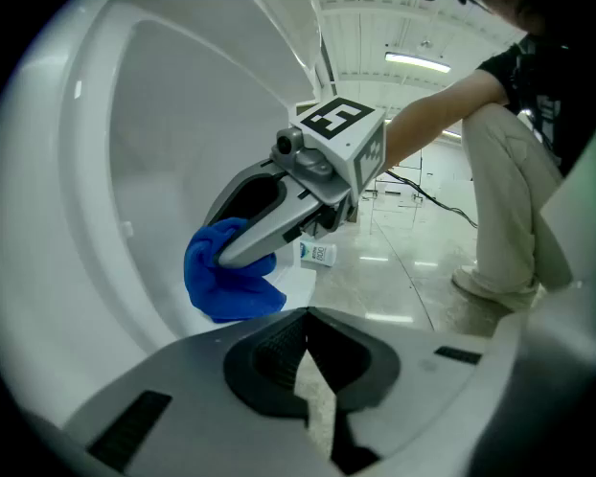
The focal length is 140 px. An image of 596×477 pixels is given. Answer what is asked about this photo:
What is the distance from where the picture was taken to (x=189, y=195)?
220 mm

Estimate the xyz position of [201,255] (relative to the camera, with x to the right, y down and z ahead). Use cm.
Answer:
(-8.1, 1.4, 10.9)

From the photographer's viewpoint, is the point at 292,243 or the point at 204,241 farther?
the point at 292,243

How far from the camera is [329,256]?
1.345ft

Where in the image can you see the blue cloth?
(224, 290)

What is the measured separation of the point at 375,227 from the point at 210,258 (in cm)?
85.7

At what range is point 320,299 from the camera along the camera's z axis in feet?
0.998

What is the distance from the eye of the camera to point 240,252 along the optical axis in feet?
0.351

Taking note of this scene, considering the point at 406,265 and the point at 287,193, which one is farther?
the point at 406,265

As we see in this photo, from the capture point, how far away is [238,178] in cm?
15.1

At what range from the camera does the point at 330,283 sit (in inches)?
13.91

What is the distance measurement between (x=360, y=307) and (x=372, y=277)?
0.123m

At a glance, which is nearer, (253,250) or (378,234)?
(253,250)

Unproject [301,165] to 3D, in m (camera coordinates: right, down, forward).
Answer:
(0.003, -0.065, 0.120)

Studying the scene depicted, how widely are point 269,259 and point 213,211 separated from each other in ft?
0.246

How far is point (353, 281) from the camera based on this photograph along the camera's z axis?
356mm

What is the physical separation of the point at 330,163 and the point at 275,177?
5.7 cm

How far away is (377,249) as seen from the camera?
51.6 centimetres
